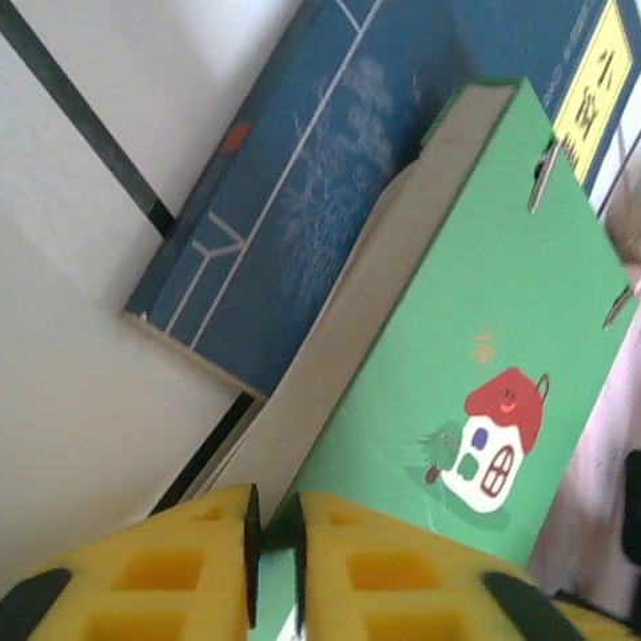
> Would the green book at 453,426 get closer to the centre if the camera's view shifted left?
no
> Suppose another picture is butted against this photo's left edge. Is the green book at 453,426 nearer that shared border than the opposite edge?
no
